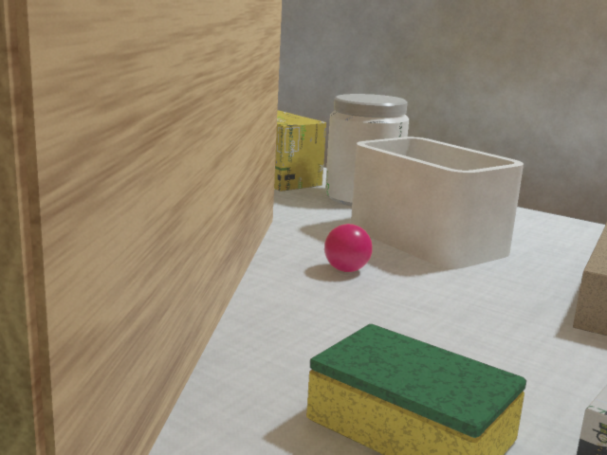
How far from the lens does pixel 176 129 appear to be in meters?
0.346

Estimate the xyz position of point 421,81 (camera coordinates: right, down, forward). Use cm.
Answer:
(16.5, -20.3, 100.4)

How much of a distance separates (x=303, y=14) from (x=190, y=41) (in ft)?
2.542

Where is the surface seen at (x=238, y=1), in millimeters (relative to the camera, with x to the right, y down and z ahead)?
(-43, -148, 464)

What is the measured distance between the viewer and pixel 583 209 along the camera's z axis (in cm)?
91.4

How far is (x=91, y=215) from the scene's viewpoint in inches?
9.74

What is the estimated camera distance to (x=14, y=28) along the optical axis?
19.1cm

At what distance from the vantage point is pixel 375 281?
0.578m

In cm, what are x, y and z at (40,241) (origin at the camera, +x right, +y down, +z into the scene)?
(-7.9, 0.4, 21.1)

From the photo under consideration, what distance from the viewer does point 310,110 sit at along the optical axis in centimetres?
112.4

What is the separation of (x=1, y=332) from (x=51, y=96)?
0.074 meters

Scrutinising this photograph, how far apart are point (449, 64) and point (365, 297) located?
20.89 inches

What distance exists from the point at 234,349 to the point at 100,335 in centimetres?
19.4

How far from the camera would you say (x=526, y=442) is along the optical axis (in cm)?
37.5

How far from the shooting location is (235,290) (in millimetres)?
543

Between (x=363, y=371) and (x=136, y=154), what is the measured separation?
16.0 centimetres

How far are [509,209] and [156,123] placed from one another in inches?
15.97

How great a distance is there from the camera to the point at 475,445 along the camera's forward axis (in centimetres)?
32.2
